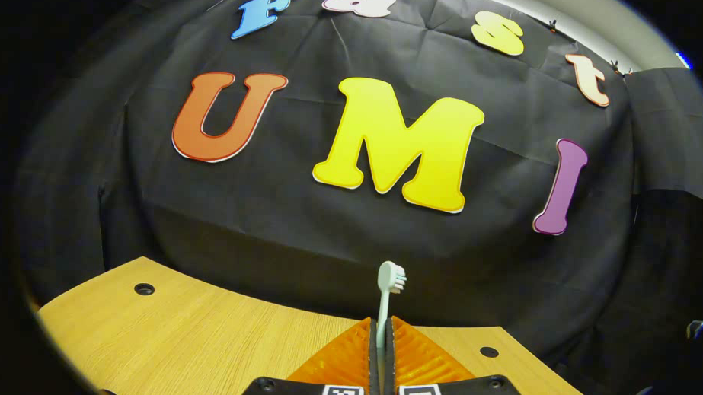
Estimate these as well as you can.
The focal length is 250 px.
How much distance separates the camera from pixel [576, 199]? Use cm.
45.8cm.
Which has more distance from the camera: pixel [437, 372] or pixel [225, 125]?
Pixel [225, 125].
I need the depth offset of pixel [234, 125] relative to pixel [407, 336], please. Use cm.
38.7cm.
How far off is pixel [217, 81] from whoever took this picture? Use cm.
49.9cm.
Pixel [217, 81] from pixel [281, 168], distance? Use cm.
36.3cm.
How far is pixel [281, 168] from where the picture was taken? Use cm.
48.7cm.
